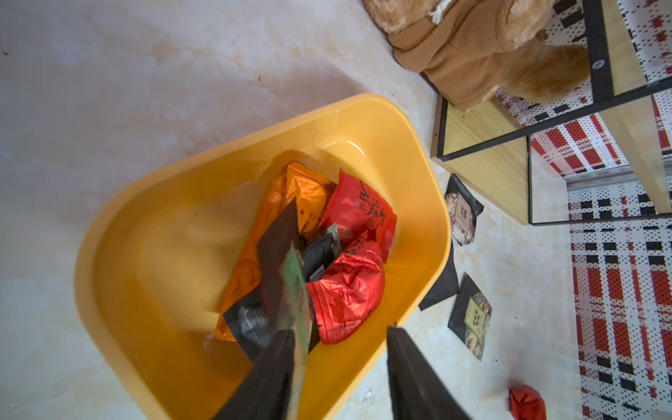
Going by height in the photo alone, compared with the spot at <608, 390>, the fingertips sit higher.
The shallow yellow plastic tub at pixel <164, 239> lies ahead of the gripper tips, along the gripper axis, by 7.2 centimeters.
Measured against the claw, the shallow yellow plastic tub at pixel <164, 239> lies left.
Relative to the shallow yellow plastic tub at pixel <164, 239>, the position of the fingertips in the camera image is lower.
